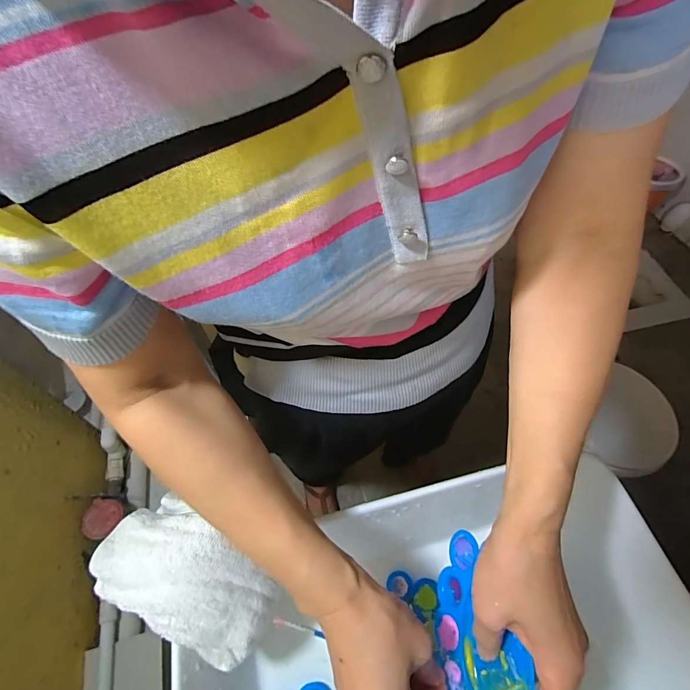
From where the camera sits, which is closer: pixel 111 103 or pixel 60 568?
pixel 111 103

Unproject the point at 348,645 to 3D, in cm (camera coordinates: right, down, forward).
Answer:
(0.2, 21.2, 26.2)

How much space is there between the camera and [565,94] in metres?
0.183

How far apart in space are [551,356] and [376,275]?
0.146 m

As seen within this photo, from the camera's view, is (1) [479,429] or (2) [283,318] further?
(1) [479,429]

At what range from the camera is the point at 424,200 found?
0.202m

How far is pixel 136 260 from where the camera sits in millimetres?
178

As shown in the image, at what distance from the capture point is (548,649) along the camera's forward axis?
0.787 feet

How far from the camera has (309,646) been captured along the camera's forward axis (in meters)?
0.402

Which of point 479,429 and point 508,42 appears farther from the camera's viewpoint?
point 479,429

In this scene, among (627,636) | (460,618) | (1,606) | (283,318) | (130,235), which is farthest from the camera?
(1,606)

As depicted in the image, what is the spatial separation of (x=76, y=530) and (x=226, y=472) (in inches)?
30.16

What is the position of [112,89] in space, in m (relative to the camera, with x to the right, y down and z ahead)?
(-0.088, -0.096, 0.139)

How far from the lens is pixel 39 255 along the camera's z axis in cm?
16.4

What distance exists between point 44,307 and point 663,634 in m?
0.587

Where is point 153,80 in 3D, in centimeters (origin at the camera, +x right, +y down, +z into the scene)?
(-7.3, -10.0, 14.1)

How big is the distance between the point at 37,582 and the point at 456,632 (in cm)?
75.8

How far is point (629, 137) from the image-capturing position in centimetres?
22.6

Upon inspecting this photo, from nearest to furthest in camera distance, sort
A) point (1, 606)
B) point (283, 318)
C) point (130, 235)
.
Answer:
point (130, 235) → point (283, 318) → point (1, 606)

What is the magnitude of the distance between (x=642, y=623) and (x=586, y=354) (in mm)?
334

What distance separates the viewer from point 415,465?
111.4cm

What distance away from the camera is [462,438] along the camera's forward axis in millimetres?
1098

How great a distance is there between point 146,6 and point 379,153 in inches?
4.02
